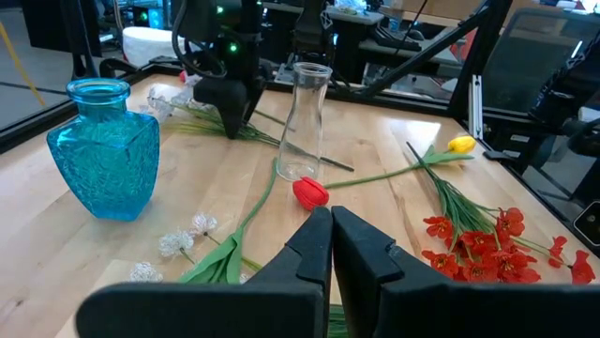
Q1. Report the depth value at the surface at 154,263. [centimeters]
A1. 26.7 cm

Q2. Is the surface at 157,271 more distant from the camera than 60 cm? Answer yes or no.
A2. no

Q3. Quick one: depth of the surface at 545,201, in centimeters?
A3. 44.6 cm

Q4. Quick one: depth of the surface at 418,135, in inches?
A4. 23.9 in

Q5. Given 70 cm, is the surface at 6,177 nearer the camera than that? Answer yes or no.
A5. yes

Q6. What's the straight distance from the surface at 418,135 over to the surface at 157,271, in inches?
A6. 20.6 in

